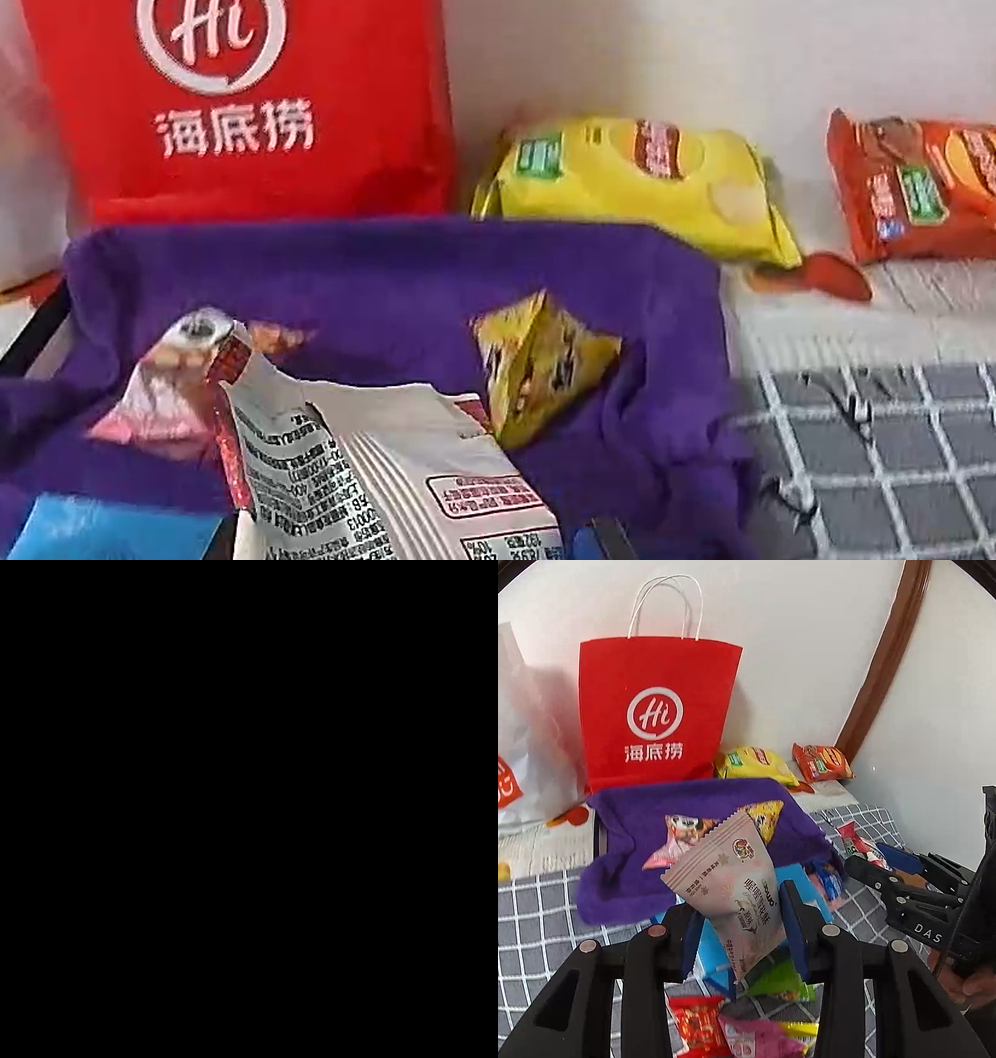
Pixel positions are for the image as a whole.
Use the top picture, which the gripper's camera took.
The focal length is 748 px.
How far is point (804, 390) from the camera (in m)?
0.314
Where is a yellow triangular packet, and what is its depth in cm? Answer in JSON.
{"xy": [547, 362], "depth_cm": 29.6}
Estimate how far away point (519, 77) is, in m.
0.469
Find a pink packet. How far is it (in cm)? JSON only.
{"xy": [155, 393], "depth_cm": 29.3}
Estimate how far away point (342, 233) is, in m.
0.404
